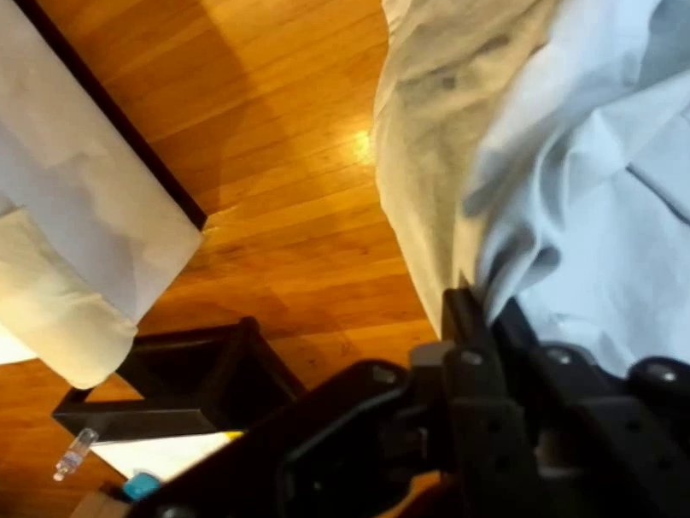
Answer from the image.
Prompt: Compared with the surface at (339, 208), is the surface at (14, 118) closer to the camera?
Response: yes

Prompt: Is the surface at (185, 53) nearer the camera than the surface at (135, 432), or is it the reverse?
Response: the surface at (185, 53)

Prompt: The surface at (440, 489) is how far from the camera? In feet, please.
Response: approx. 0.3 ft

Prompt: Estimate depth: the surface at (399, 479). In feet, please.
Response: approx. 0.4 ft

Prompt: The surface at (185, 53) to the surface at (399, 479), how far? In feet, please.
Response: approx. 5.1 ft

